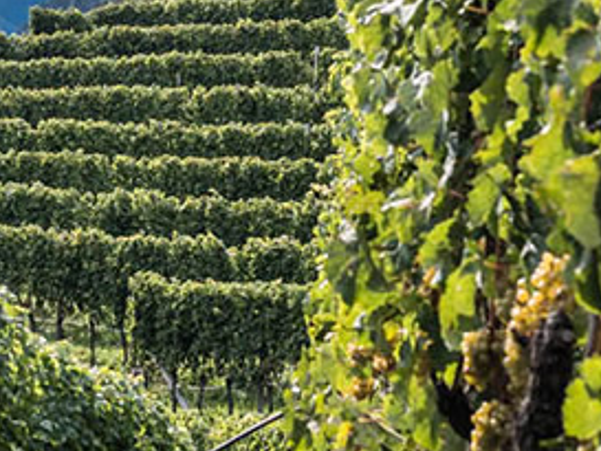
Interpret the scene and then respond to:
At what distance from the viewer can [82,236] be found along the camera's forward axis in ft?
120

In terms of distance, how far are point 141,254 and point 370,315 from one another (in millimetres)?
30637

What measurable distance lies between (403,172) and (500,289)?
0.90 metres

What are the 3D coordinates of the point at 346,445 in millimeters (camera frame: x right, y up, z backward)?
(147, -706, -5423)

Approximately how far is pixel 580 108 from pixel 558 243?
0.24 meters

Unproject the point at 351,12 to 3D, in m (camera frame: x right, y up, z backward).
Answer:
(0.18, 0.74, -5.76)

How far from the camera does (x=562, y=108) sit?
2829 millimetres

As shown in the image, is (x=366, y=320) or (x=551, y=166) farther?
(x=366, y=320)

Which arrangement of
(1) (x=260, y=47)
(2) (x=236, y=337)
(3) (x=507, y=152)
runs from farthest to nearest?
1. (1) (x=260, y=47)
2. (2) (x=236, y=337)
3. (3) (x=507, y=152)

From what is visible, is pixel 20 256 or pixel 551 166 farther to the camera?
pixel 20 256

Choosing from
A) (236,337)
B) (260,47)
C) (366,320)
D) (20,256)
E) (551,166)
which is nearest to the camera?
(551,166)

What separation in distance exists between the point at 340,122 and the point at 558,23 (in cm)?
428

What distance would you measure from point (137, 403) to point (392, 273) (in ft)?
30.7

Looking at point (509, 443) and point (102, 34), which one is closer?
point (509, 443)

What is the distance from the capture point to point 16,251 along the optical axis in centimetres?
3735

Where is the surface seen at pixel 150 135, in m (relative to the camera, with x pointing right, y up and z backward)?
(-3.75, 2.26, -41.47)

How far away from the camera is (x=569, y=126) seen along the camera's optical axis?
287 cm

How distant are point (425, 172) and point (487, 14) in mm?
488

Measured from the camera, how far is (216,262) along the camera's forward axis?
3435 centimetres

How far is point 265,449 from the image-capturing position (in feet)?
67.1

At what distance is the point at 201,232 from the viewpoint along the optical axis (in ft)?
120

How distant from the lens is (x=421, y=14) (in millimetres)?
4095

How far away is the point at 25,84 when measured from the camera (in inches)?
1954
